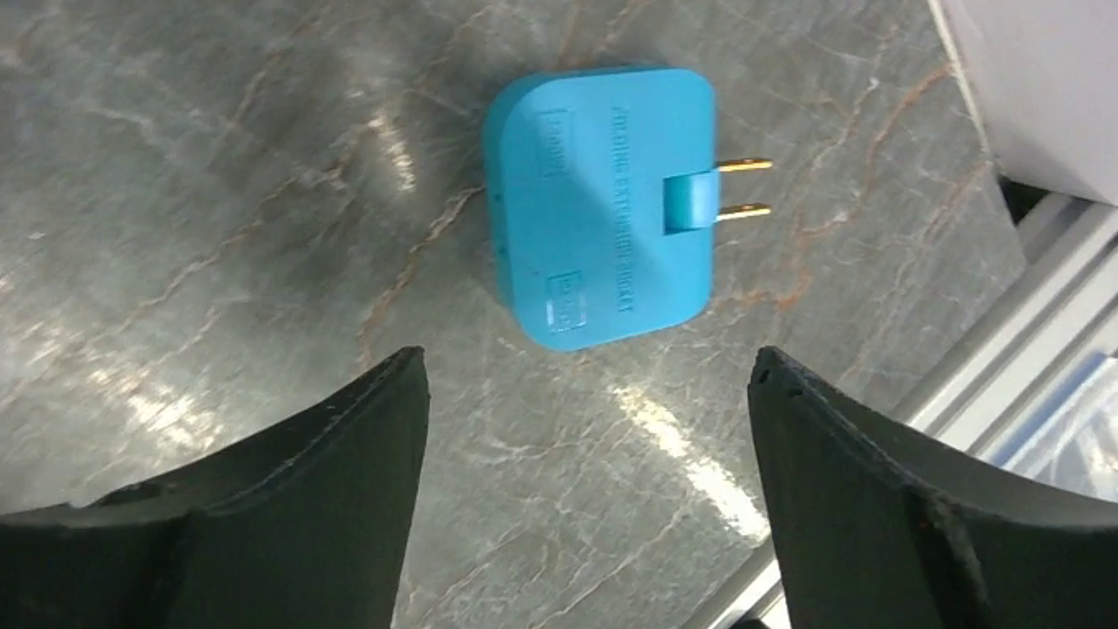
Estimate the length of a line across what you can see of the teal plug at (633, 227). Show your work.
True span ≈ 6.5 cm
Endpoints: (619, 68), (643, 332)
Apparent span = √((643 − 619)² + (332 − 68)²) = 265 px
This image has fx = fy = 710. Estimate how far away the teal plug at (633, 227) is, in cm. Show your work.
Depth = focal length × true span ÷ apparent span = 710 × 6.5 ÷ 265 = 17.4 cm
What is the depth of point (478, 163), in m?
0.166
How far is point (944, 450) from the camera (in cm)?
9.3
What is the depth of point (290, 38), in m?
0.142
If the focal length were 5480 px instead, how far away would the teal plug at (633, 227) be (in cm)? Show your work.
Depth = focal length × true span ÷ apparent span = 5480 × 6.5 ÷ 265 = 134.4 cm
